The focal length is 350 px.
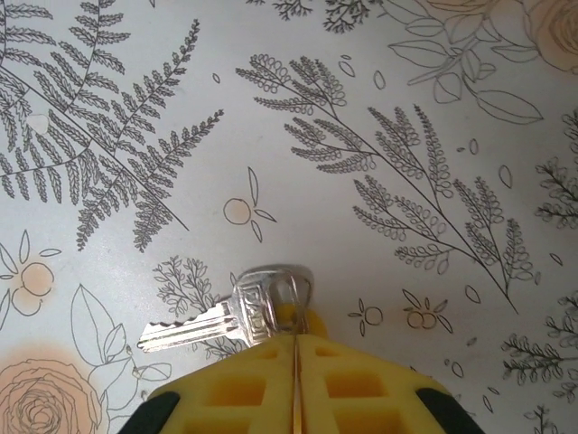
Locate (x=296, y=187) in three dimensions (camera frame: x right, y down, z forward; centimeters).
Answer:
(0.2, -0.9, 10.7)

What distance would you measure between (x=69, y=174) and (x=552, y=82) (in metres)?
0.150

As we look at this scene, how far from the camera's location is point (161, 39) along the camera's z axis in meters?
0.107

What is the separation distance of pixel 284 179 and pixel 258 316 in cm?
4.2

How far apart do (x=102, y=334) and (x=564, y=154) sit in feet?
0.500

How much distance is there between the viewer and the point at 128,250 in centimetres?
10.9

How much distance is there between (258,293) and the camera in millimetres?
107

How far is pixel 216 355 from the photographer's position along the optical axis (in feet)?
0.359

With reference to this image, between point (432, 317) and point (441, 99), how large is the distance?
2.60 inches

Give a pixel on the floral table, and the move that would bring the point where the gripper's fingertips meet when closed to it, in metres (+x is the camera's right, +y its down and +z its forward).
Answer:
(433, 117), offset (0.042, -0.065, 0.012)

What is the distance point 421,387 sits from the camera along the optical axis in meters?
0.064

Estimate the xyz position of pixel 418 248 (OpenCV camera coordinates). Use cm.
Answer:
(3.9, 1.0, 10.7)

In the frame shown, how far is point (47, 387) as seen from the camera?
0.111 metres

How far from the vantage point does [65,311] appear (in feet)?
0.361

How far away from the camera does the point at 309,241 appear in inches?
4.23

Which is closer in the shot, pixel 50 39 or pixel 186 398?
pixel 186 398

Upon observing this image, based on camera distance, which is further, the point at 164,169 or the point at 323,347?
the point at 164,169

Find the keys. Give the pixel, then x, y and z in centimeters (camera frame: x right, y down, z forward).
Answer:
(212,325), at (-2.4, 3.3, 10.9)
